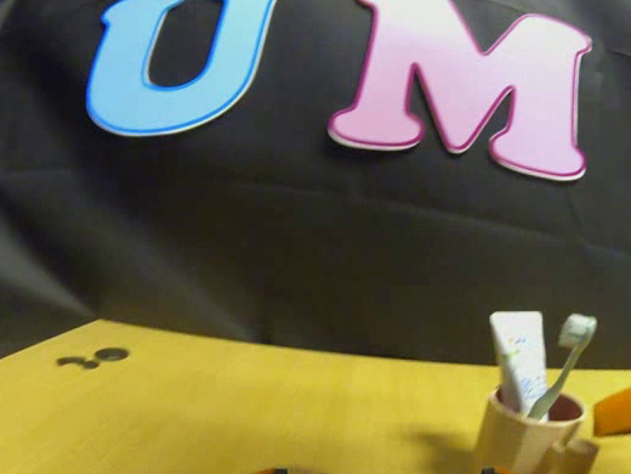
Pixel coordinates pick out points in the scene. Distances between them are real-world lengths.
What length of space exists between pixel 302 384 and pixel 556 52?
2.055ft

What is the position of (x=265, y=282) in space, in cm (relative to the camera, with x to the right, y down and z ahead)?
(-7.5, 7.3, 56.3)

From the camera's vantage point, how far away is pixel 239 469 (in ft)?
0.840

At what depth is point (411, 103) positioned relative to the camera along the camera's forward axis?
469mm

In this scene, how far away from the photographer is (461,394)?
0.425 meters

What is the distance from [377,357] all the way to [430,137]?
37.4cm

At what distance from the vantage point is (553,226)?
472mm

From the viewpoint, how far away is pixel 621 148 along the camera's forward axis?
431 millimetres

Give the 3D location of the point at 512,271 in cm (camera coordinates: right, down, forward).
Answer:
(27.8, 4.9, 49.8)

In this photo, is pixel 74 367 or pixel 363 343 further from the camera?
pixel 363 343

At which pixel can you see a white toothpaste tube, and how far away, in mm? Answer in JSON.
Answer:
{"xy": [519, 356], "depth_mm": 218}

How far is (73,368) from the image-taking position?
407mm

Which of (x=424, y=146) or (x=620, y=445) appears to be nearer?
(x=620, y=445)

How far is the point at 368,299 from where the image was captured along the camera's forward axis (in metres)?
0.547

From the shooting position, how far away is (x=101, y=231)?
57.4 centimetres

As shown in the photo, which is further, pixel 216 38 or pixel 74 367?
pixel 216 38

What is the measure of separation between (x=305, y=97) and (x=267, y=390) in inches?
16.41

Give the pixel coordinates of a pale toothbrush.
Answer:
(567,359)

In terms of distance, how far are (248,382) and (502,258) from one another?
15.43 inches

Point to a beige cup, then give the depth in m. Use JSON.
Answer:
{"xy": [527, 445], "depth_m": 0.188}

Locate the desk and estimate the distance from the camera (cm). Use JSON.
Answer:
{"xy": [100, 356], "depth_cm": 46.1}
